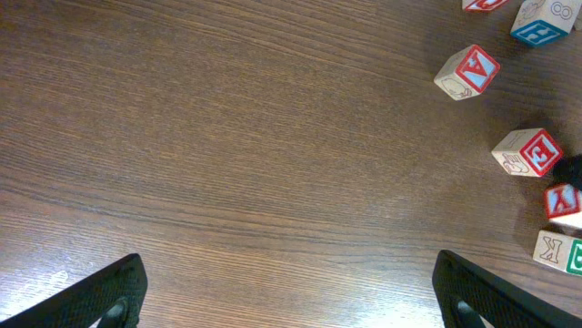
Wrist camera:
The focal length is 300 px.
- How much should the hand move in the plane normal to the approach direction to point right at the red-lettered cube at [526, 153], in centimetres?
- 19.5 centimetres right, then 2.6 centimetres down
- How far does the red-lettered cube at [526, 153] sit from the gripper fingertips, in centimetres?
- 24.9 centimetres
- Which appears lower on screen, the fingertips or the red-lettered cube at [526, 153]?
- the fingertips
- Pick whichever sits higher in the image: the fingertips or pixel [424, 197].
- pixel [424, 197]
